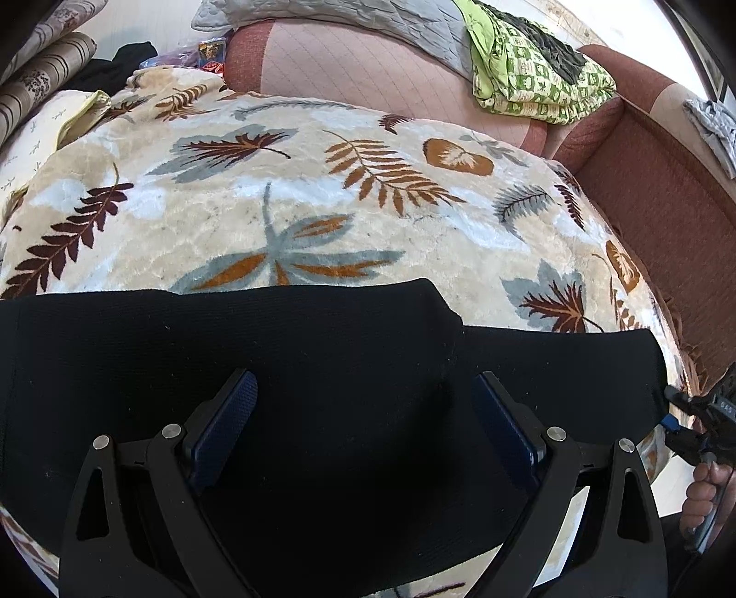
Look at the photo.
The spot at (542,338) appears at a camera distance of 0.174 metres.
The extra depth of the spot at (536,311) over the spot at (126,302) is 0.110 metres.
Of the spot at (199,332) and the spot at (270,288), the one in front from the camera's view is the spot at (199,332).
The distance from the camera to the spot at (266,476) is 0.100 metres.
